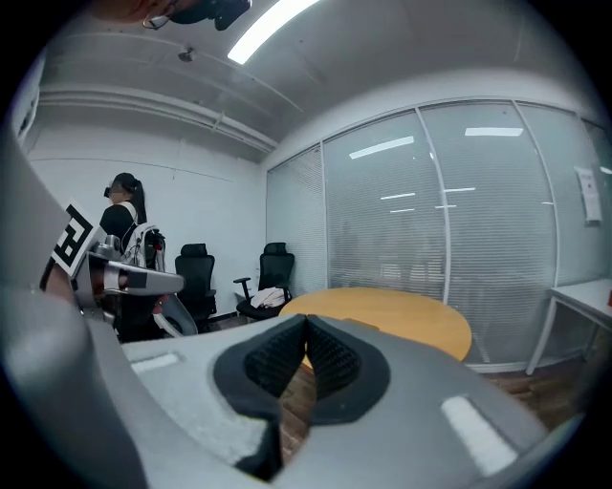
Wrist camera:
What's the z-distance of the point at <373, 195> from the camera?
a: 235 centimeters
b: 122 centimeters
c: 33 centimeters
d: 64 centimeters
b
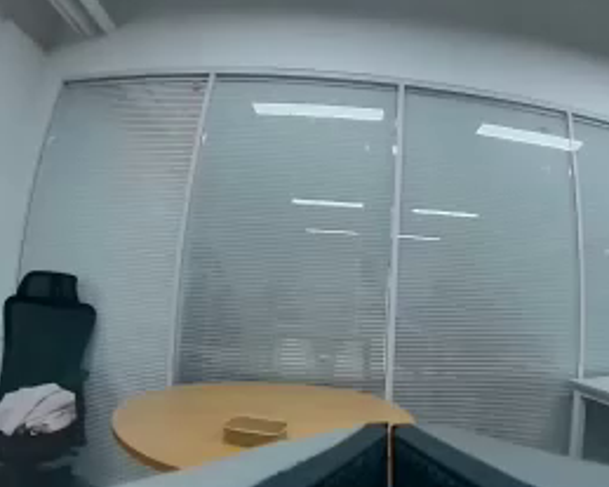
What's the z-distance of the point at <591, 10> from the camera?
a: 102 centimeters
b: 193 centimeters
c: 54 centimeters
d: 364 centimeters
b
